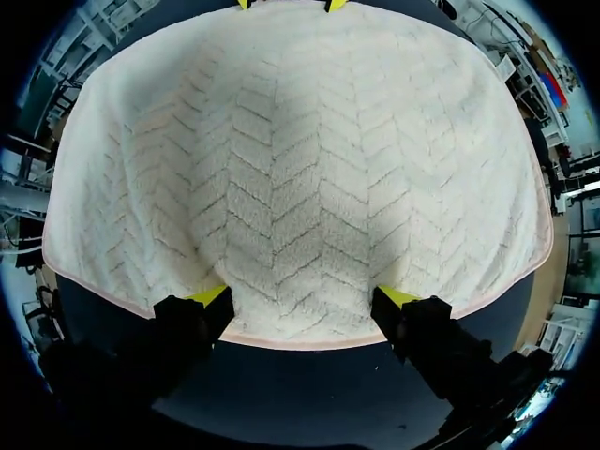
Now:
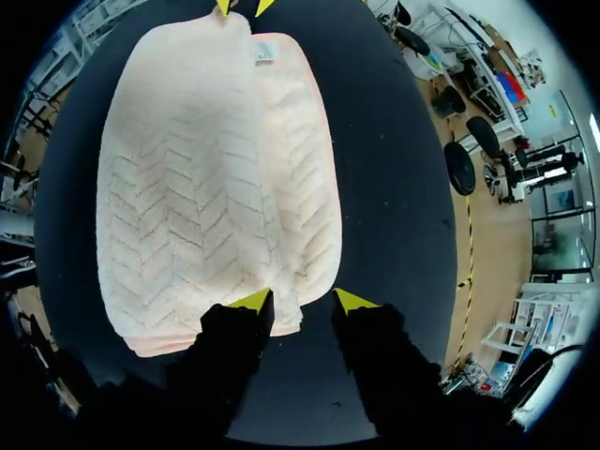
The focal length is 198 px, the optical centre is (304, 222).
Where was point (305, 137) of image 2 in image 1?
[424, 102]
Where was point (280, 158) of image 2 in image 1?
[403, 120]
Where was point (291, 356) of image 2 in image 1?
[383, 380]
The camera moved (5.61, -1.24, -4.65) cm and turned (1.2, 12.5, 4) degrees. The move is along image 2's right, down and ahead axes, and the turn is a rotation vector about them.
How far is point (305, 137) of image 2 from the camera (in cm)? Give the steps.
In image 1: (424, 102)
Lens distortion: too large to triangulate
Depth by eye ~ 17.0 cm
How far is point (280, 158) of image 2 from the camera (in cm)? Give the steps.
In image 1: (403, 120)
Lens distortion: too large to triangulate
Depth by eye ~ 16.4 cm
